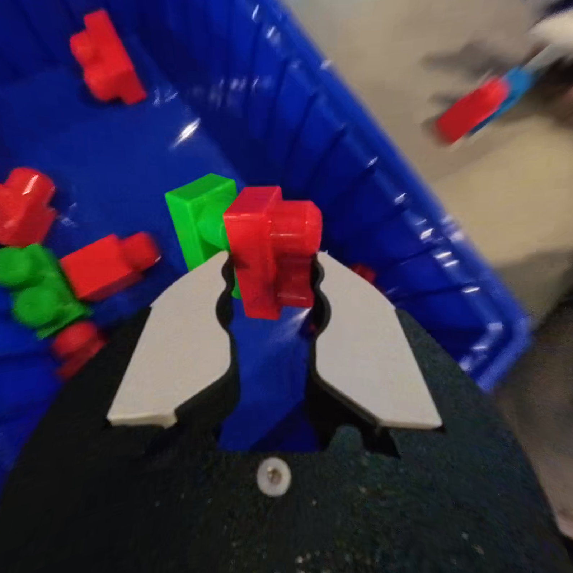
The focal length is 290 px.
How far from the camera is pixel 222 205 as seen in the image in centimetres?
13.9

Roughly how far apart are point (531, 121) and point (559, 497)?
17.05 inches

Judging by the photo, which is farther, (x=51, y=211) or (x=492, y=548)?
(x=51, y=211)

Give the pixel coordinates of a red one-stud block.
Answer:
[105,265]

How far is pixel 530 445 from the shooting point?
13.18 inches

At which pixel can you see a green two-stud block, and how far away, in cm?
[34,285], 19.0 cm

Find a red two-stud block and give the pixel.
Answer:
[105,62]

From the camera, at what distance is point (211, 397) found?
68 mm

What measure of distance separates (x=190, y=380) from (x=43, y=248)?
0.713 feet

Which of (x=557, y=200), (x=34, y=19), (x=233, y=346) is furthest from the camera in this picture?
(x=557, y=200)

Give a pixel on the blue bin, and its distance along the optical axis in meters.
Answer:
(302,88), 0.194 meters

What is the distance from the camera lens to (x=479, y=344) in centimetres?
19.2

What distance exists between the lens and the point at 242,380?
237mm

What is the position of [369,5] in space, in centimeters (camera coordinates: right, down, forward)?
(9.8, -34.4, 34.6)

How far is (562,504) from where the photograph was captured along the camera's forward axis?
12.99 inches

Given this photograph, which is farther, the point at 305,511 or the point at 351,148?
the point at 351,148

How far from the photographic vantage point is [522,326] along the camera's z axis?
7.56 inches

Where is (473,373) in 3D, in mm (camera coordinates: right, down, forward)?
(112, 52, 185)

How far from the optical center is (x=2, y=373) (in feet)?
0.471

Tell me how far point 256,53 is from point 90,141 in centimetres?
15.8

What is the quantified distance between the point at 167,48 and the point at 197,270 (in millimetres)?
288
